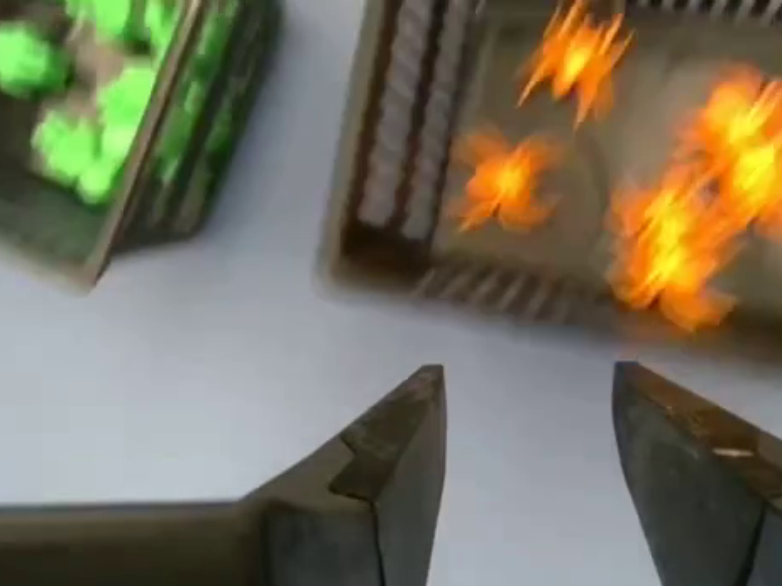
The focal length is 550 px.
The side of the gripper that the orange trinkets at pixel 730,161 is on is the right.
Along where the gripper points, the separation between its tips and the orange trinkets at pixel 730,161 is 6.6 centimeters.
